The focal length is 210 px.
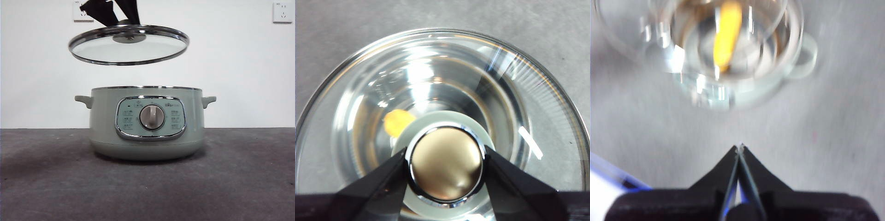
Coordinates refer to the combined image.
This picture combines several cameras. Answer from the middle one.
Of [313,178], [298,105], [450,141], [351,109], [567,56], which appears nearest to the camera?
[450,141]

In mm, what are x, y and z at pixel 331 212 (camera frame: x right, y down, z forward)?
(-29, 26, 54)

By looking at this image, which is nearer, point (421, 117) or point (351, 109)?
point (421, 117)

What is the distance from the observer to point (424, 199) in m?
0.103

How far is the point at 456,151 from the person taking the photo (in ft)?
0.349

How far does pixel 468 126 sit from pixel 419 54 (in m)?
0.107

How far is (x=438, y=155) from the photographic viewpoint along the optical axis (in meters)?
0.106

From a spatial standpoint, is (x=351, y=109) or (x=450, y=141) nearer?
(x=450, y=141)

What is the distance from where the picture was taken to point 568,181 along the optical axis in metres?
0.385

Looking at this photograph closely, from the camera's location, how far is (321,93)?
6.39 inches

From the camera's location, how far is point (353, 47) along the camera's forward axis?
420 millimetres

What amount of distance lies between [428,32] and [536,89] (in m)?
0.113

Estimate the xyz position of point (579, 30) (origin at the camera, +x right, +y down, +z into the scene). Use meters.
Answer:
(0.312, -0.188, 0.490)

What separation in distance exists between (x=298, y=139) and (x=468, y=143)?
12.8 centimetres

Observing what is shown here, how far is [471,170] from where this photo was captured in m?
0.105

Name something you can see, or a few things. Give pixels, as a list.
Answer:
- corn (397, 122)

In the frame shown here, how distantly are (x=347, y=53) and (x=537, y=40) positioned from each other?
0.405 m

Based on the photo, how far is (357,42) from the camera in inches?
16.65
